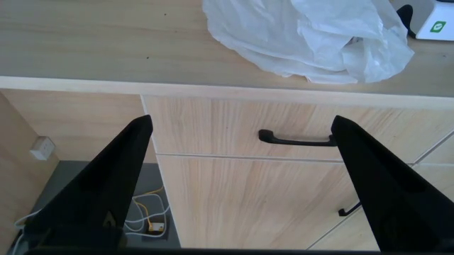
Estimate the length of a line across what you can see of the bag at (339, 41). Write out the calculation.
True span ≈ 24.8 cm
Edge pixels: (219, 41), (406, 41)
Span in pixels = 406 − 219 = 187 px
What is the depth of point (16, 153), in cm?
99.0
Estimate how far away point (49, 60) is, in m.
0.31
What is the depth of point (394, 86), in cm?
30.7
